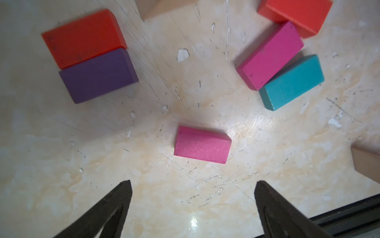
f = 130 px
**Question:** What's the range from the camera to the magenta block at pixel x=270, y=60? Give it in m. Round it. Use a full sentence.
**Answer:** The distance between the lens and the magenta block at pixel x=270, y=60 is 0.13 m.

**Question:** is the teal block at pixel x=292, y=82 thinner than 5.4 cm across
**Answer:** yes

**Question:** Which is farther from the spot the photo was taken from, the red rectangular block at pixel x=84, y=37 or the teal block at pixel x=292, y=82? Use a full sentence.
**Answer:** Seen from the camera, of the red rectangular block at pixel x=84, y=37 and the teal block at pixel x=292, y=82 the further one is the teal block.

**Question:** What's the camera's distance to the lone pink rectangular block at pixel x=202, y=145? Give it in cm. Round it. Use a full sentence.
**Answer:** The lone pink rectangular block at pixel x=202, y=145 sits 15 cm from the camera.

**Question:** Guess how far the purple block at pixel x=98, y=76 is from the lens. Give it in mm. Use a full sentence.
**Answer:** In this image, the depth of the purple block at pixel x=98, y=76 is roughly 121 mm.

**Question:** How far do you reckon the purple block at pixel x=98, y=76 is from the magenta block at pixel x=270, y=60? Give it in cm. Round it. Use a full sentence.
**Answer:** The straight-line distance between the purple block at pixel x=98, y=76 and the magenta block at pixel x=270, y=60 is 16 cm.

